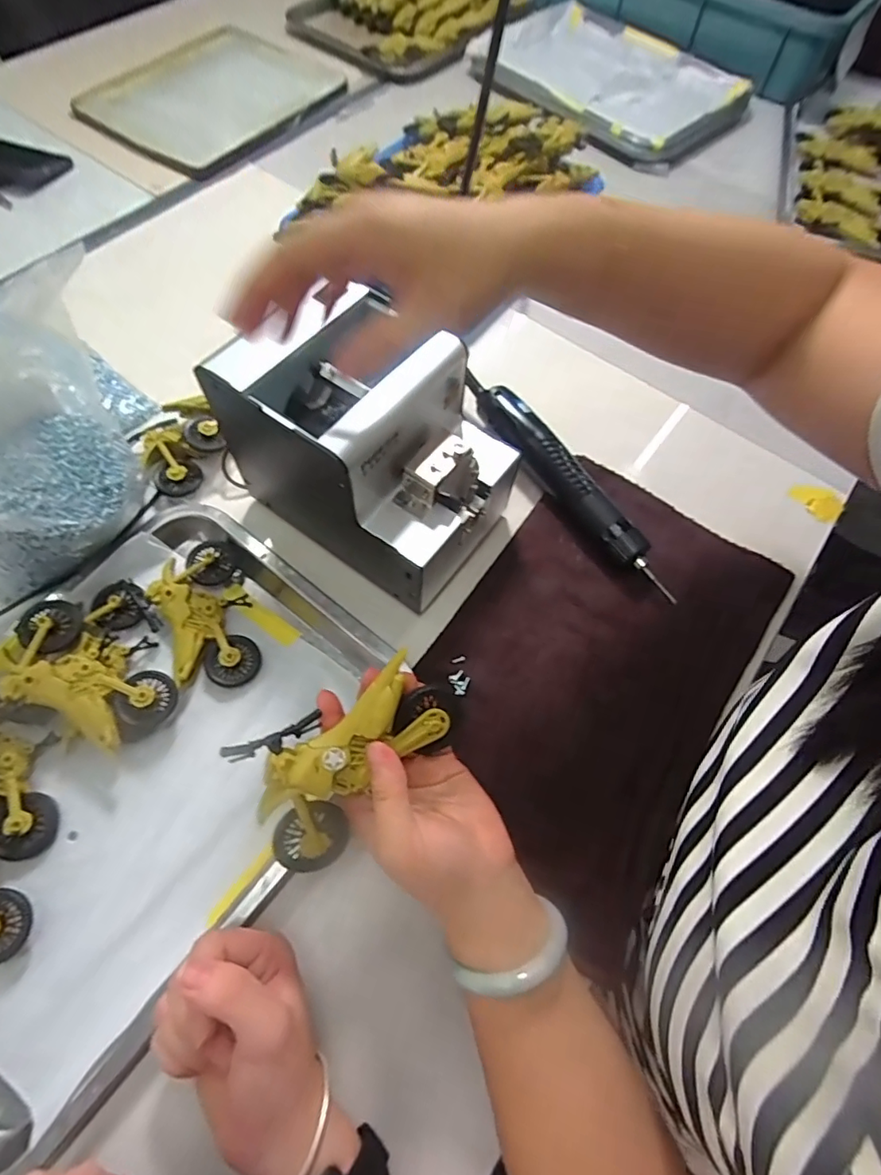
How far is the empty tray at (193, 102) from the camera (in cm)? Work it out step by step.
Edges: (71, 107), (347, 83)
Physical span across the view ≈ 38.3 cm
Span in the image = sqrt((347 - 71)^2 + (107 - 83)^2) = 277 px
Focal length ≈ 530 px
Depth = focal length * physical span / span in the image = 530 * 38.3 / 277 = 73.3 cm
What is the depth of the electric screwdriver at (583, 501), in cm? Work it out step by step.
Edges: (467, 370), (675, 604)
Physical span across the view ≈ 26.3 cm
Span in the image = sqrt((675 - 467)^2 + (604 - 370)^2) = 313 px
Depth = focal length * physical span / span in the image = 530 * 26.3 / 313 = 44.5 cm
